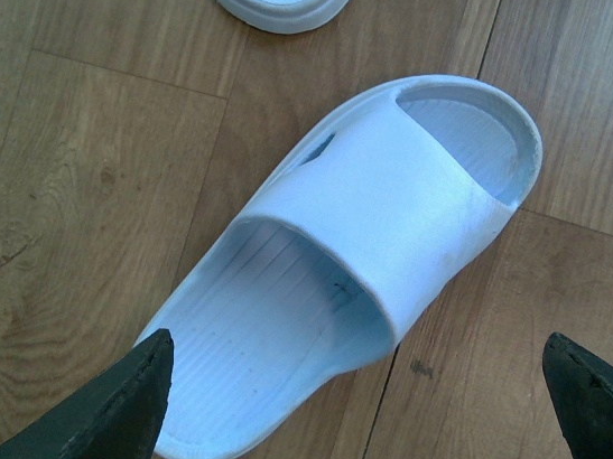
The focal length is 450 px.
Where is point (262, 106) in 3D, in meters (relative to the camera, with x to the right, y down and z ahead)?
(-0.023, -0.065, 0.242)

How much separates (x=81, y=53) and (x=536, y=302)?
0.28 meters

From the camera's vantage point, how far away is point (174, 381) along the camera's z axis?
8.69 inches

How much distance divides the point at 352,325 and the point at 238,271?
0.06 m

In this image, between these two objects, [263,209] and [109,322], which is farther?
[109,322]

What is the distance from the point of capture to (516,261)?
238mm

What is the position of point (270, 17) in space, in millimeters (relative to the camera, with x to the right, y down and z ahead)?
(-18, -110, 235)

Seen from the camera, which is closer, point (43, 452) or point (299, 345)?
point (43, 452)

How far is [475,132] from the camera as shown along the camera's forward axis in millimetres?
222

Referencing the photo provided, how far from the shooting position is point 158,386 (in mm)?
90

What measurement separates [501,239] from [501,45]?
10.6cm

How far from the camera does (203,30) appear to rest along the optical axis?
0.24 meters

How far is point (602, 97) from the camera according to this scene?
24.1cm

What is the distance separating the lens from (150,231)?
23.9 centimetres

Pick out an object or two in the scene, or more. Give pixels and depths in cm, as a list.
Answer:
- strap (378, 195): 18.6 cm

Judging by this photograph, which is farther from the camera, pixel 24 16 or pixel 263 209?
pixel 24 16

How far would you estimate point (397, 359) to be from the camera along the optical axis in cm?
23.7

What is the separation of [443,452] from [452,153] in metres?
0.16
